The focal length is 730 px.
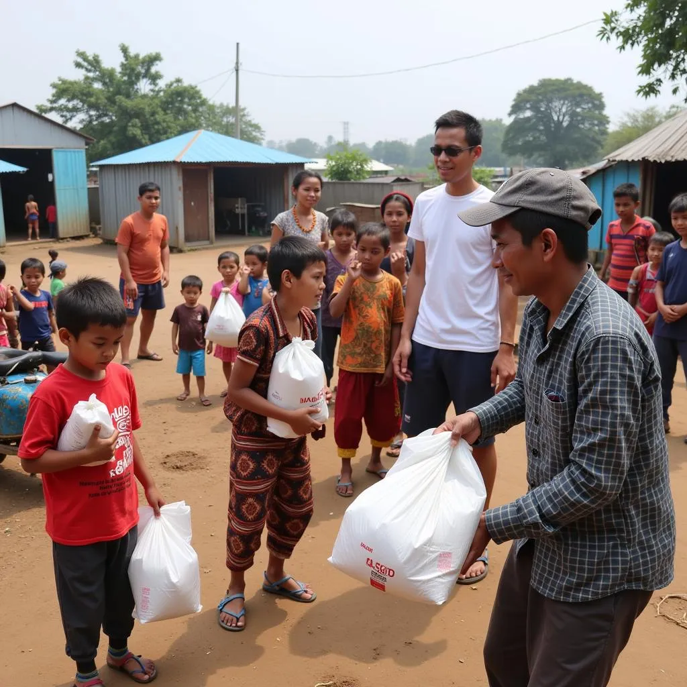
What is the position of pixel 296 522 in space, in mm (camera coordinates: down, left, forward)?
(805, 210, 3309)

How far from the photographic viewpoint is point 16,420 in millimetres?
4504

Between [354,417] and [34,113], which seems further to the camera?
[34,113]

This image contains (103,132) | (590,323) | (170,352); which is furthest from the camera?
(103,132)

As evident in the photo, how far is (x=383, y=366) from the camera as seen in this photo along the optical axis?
182 inches

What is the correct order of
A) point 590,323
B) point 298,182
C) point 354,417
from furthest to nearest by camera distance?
point 298,182 → point 354,417 → point 590,323

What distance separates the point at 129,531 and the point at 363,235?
2.37 meters

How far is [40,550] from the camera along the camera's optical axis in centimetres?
391

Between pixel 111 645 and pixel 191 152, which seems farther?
pixel 191 152

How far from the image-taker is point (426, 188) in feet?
91.2

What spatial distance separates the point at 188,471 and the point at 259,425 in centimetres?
207

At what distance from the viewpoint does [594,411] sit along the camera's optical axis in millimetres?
1741

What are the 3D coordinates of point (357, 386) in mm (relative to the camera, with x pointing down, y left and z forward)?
(270, -87, 4664)

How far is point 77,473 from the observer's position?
2561 mm

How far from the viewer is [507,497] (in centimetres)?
455

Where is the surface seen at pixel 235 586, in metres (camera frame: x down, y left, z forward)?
(1.09, 0.48, 3.28)

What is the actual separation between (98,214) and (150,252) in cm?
1852

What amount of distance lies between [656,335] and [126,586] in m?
4.63

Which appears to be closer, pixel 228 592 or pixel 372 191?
pixel 228 592

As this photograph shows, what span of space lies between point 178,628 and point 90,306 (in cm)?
155

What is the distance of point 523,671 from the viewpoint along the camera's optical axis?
2.26 metres

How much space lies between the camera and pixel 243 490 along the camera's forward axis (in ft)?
10.2

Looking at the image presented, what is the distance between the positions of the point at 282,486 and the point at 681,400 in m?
4.93
